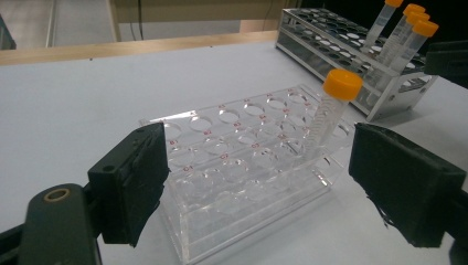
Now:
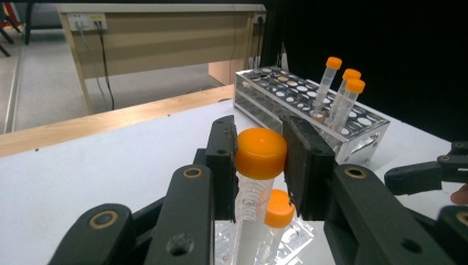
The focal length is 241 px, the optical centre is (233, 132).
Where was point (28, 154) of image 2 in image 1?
[83, 61]
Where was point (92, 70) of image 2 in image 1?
[126, 14]
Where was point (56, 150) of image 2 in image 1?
[108, 61]
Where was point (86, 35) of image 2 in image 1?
out of view
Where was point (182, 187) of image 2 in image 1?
on the gripper
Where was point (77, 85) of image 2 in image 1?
[109, 32]
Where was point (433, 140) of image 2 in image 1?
out of view
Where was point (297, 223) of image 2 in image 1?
[348, 124]
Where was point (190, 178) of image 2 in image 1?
on the gripper
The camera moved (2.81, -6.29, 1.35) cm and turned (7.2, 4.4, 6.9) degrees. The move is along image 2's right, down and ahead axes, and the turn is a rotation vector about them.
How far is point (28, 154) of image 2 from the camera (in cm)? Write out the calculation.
Match in image 1: (83, 61)
Lens distortion: small
Without the rotation = (83, 61) rotated by (-7.2, -4.4, -6.9) degrees = (54, 110)
Shift in y = 110 - 154 = -44 px
Pixels from centre = 110 - 132 = -22 px
Depth = (focal length * move down - pixels from centre * move ahead) / shift = (241 * (-6.29) - (-22) * 1.35) / (-44) = (-1515.89 - (-29.7)) / (-44) = -1486.19 / (-44) = 33.8 cm
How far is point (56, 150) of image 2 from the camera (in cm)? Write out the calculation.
Match in image 1: (108, 61)
Lens distortion: small
Without the rotation = (108, 61) rotated by (-7.2, -4.4, -6.9) degrees = (81, 107)
Shift in y = 107 - 150 = -43 px
Pixels from centre = 107 - 132 = -25 px
Depth = (focal length * move down - pixels from centre * move ahead) / shift = (241 * (-6.29) - (-25) * 1.35) / (-43) = (-1515.89 - (-33.75)) / (-43) = -1482.14 / (-43) = 34.5 cm
